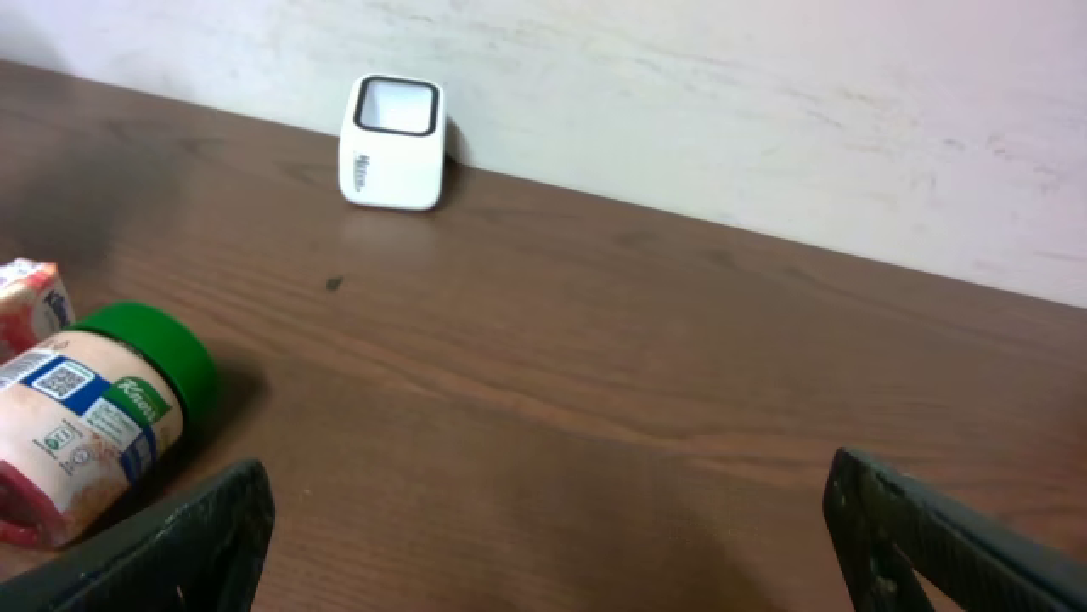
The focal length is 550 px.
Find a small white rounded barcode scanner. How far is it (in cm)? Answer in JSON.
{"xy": [394, 118], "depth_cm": 49.3}
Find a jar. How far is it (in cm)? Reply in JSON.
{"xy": [107, 390], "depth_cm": 21.0}
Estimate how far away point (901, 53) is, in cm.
46.7
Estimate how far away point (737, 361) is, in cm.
38.8
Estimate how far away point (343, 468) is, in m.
0.268
